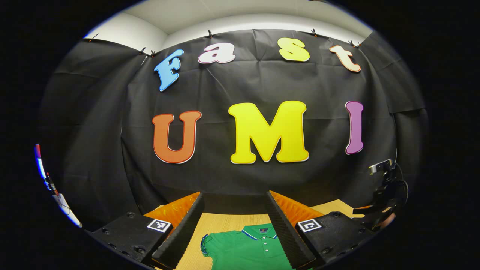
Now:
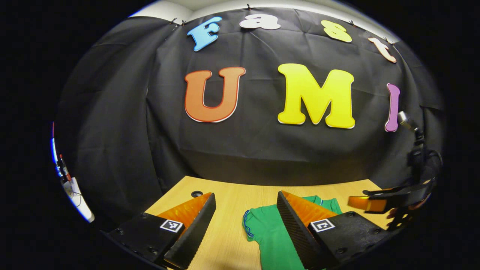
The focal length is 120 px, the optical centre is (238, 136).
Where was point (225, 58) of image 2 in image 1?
[185, 100]
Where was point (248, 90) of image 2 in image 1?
[204, 133]
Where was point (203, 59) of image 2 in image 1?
[166, 101]
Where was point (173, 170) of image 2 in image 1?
[149, 199]
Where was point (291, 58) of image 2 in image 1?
[241, 97]
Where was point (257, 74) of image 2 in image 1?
[211, 116]
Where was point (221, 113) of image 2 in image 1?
[182, 155]
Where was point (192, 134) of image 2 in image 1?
[161, 171]
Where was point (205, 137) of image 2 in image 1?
[171, 174]
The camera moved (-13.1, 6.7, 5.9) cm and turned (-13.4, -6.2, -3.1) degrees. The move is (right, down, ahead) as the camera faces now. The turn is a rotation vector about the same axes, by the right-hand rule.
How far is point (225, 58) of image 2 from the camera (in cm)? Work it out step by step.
Same point in image 1: (185, 100)
Lens distortion: too large to triangulate
Depth by eye ≈ 39.7 cm
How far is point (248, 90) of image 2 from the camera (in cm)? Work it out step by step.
Same point in image 1: (204, 133)
Lens distortion: too large to triangulate
Depth by eye ≈ 41.9 cm
